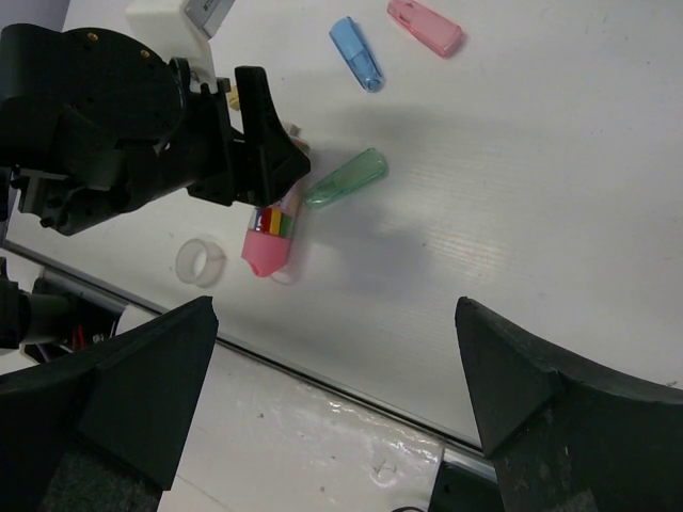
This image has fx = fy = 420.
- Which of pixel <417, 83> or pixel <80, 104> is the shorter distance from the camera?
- Of pixel <417, 83> and pixel <80, 104>, the camera is closer to pixel <80, 104>.
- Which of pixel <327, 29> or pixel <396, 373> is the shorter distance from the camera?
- Of pixel <327, 29> and pixel <396, 373>, the camera is closer to pixel <396, 373>.
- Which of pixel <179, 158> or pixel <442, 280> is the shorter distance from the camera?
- Of pixel <179, 158> and pixel <442, 280>, the camera is closer to pixel <179, 158>.
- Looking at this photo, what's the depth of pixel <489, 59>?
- The z-distance from the camera to pixel <489, 59> is 346 mm.
